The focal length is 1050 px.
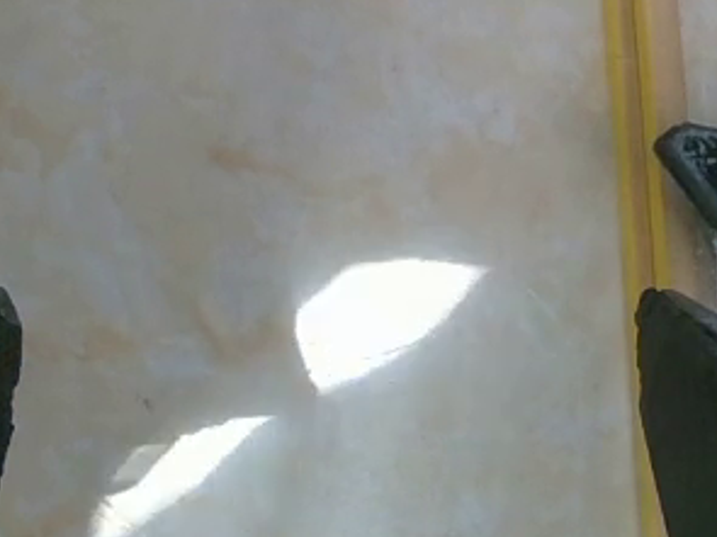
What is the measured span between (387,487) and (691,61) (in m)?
0.21

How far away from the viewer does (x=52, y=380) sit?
0.32 meters

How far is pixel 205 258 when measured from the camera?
0.34 meters

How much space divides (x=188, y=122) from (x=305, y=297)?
0.07 m

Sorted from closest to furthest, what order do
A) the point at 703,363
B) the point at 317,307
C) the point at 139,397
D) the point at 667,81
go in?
the point at 703,363 < the point at 139,397 < the point at 317,307 < the point at 667,81

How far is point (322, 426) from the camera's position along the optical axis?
35.0 cm

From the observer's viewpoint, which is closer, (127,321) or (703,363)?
(703,363)

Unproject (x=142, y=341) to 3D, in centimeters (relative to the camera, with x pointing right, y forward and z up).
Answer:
(-6.8, 33.1, -2.3)

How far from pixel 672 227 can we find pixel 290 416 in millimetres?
163

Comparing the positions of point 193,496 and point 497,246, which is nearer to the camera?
point 193,496

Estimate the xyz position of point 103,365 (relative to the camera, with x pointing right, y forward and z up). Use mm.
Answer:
(-79, 327, -30)

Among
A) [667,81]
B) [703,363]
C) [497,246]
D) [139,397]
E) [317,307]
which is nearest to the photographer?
[703,363]

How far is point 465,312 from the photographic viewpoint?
37.2 centimetres

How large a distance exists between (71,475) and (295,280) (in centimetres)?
9.3

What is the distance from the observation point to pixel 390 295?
1.189 ft

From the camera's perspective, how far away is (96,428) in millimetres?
325

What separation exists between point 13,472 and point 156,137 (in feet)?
0.37

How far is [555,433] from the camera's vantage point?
1.246 ft

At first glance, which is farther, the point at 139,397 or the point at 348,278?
the point at 348,278

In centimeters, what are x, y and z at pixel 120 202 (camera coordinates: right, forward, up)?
(-7.6, 33.2, 2.1)

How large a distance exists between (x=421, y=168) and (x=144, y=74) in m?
0.10

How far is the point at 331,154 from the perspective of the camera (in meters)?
0.36

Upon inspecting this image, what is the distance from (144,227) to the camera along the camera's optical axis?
335 mm
